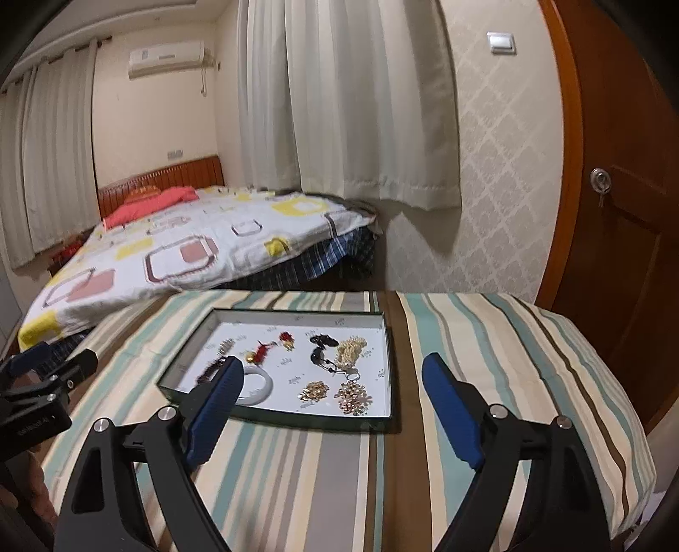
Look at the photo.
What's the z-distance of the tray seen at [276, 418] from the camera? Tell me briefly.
Around 283 mm.

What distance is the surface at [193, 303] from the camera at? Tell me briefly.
It's roughly 562 mm from the lens.

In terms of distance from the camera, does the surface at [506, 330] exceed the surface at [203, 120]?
Nope.

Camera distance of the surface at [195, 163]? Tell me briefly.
Maybe 2226 mm.

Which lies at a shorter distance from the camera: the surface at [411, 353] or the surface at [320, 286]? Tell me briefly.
Looks like the surface at [411, 353].

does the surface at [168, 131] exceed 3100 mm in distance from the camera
Nope.

